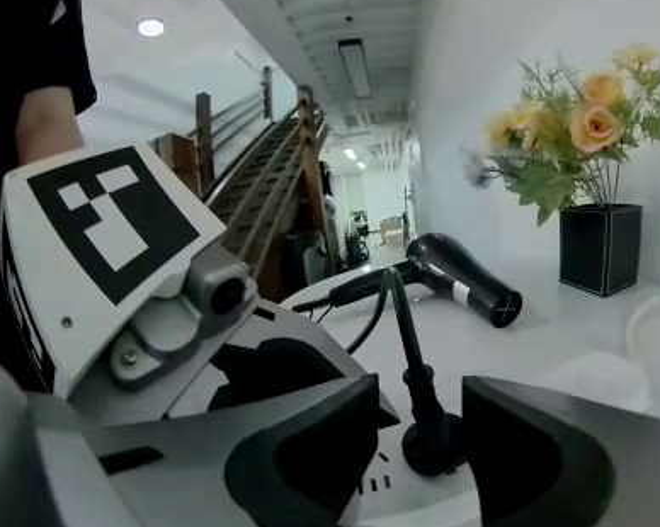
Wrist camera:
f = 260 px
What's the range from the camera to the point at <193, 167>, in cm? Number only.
116.5

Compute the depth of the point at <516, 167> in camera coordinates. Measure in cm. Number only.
28.0

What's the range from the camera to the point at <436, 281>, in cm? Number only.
33.3

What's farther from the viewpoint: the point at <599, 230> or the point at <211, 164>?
point at <211, 164>

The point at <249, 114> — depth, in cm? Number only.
422.3

